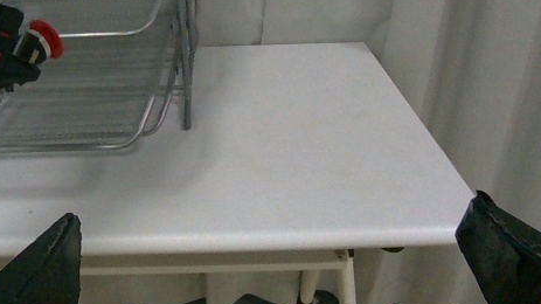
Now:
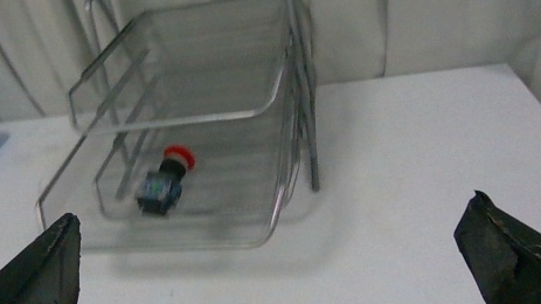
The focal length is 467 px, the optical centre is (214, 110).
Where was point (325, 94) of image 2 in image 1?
[205, 53]
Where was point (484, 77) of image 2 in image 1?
[344, 50]
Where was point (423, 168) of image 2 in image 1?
[286, 115]
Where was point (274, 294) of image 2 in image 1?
[136, 211]
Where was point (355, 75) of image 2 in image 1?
[234, 39]
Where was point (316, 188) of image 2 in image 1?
[186, 127]
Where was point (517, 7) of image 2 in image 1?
out of view
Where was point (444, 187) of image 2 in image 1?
[302, 130]
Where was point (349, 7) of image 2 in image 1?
out of view
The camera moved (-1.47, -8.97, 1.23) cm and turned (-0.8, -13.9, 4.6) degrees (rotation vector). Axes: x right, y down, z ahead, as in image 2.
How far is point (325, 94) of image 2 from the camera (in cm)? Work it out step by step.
Match in image 1: (205, 53)
Lens distortion: small
Corrected for the turn = (205, 53) rotated by (0.8, 13.9, -4.6) degrees = (315, 41)
Parallax in y = 41 - 94 = -53 px
Pixels from centre = 41 - 110 = -69 px
Depth = (focal length * move down - pixels from centre * move ahead) / parallax = (467 * (-8.97) - (-69) * 1.23) / (-53) = (-4188.99 - (-84.87)) / (-53) = -4104.12 / (-53) = 77.4 cm
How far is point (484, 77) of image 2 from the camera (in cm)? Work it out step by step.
Match in image 1: (344, 50)
Lens distortion: small
Corrected for the turn = (344, 50) rotated by (0.8, 13.9, -4.6) degrees = (472, 20)
Parallax in y = 20 - 77 = -57 px
Pixels from centre = 20 - 110 = -90 px
Depth = (focal length * move down - pixels from centre * move ahead) / parallax = (467 * (-8.97) - (-90) * 1.23) / (-57) = (-4188.99 - (-110.7)) / (-57) = -4078.29 / (-57) = 71.5 cm
